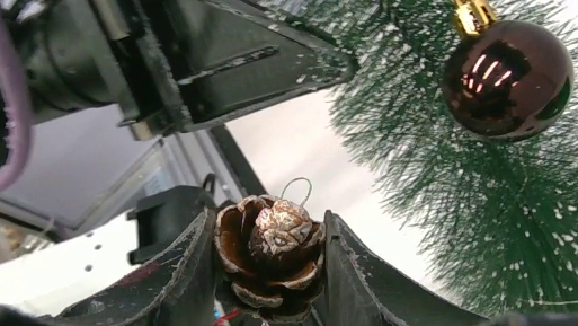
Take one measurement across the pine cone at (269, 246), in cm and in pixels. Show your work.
Physical span ≈ 3.6 cm
Opposite edges: (269, 196), (269, 320)
Span in pixels = 320 − 196 = 124 px
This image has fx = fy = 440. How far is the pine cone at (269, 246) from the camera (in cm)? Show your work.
Distance from the camera = focal length × physical span ÷ span in pixels = 440 × 3.6 ÷ 124 = 12.8 cm
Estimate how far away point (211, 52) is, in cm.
19.8
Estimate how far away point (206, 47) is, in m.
0.198
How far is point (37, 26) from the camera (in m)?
0.211
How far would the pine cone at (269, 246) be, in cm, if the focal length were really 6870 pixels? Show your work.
Distance from the camera = focal length × physical span ÷ span in pixels = 6870 × 3.6 ÷ 124 = 199.5 cm
